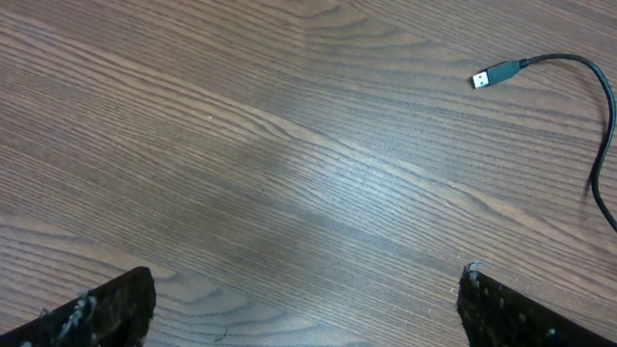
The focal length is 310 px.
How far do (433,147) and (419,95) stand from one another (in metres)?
0.05

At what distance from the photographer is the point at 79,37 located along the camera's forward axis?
0.28 meters

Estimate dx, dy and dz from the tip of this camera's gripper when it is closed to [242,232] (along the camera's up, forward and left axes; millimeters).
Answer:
(-18, 183, 59)

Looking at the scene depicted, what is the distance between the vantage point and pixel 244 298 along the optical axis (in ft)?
0.90

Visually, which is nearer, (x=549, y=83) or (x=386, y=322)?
(x=386, y=322)

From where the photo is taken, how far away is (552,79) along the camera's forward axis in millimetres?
302

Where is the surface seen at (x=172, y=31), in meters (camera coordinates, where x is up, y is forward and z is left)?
(0.131, 0.286, 0.126)

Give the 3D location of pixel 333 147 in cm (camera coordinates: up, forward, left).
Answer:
(2.4, 28.6, -2.1)

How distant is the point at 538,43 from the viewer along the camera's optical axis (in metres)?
0.30

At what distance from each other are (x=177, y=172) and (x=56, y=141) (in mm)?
111

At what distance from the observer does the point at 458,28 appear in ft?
0.99

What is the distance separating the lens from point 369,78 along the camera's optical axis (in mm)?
292

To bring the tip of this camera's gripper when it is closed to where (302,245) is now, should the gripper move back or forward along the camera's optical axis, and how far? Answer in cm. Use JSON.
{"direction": "forward", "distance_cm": 18.5}

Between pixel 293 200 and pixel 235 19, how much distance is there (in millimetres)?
176

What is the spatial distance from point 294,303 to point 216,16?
0.887 ft

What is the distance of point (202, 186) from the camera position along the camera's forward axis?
27.9 centimetres

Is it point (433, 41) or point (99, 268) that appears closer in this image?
point (99, 268)

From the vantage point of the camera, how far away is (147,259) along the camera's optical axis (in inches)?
10.73

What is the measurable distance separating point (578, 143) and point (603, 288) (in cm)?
13.9

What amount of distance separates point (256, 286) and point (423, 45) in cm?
27.2

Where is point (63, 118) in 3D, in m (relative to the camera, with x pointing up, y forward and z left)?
(0.050, 0.276, 0.219)

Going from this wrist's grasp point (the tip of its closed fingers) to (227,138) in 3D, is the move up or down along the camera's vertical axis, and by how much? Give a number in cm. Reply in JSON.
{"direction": "up", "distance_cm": 6.6}

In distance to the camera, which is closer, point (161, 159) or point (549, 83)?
point (161, 159)

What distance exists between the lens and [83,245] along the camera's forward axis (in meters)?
0.27

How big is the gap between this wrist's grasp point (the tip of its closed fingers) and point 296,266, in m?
0.19
